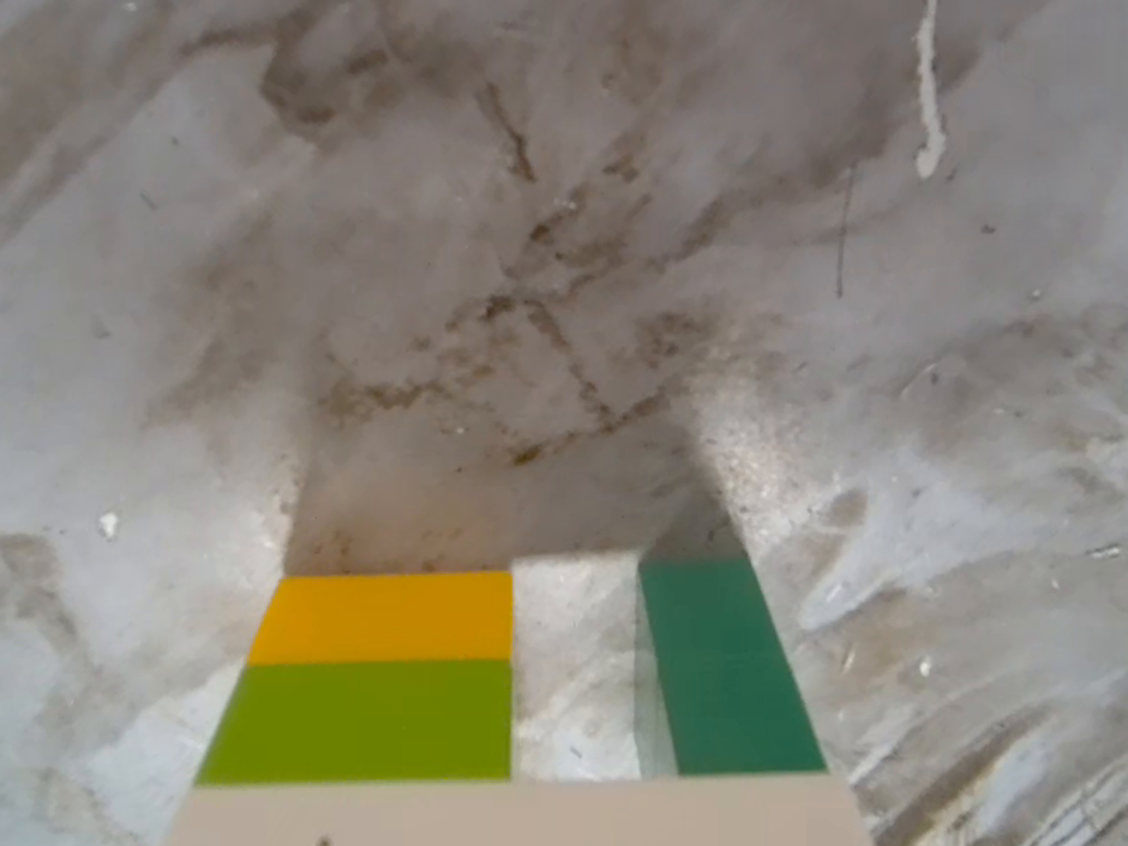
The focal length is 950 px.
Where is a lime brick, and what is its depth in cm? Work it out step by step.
Position in the image: (383, 722)
Opposite edges: (221, 725), (511, 718)
Size in the image = √((511 − 221)² + (725 − 718)²) = 290 px
Actual size ≈ 3.1 cm
Depth = focal length × actual size ÷ size in the image = 950 × 3.1 ÷ 290 = 10.2 cm
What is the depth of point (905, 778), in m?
0.15
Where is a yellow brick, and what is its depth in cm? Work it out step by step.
Position in the image: (439, 616)
Opposite edges: (263, 620), (512, 615)
Size in the image = √((512 − 263)² + (620 − 615)²) = 249 px
Actual size ≈ 3.0 cm
Depth = focal length × actual size ÷ size in the image = 950 × 3.0 ÷ 249 = 11.4 cm
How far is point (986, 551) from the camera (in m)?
0.13
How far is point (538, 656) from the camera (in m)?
0.14
